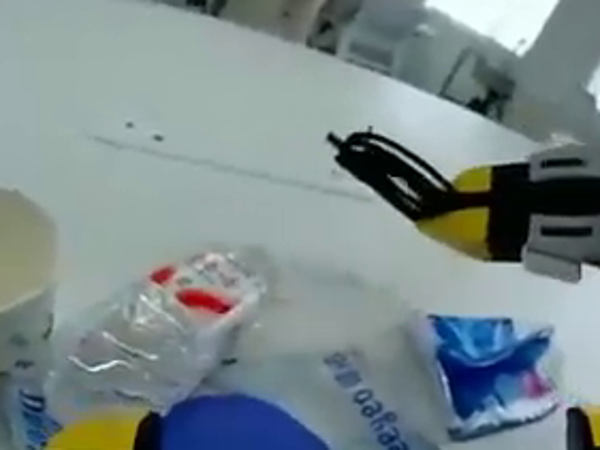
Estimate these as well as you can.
Who's closer to the camera, pixel (54, 250) or pixel (453, 410)?
Answer:
Pixel (54, 250)
Who's closer to the camera, pixel (135, 269) or pixel (88, 22)?
Answer:
Pixel (135, 269)
Who's closer to the camera, pixel (428, 1) or pixel (583, 261)?
Answer:
Pixel (583, 261)
Can you tell how far pixel (229, 320) is from the camera (cm)? No need to be exact. Say it as you would aloud.
Answer:
Twenty-two centimetres
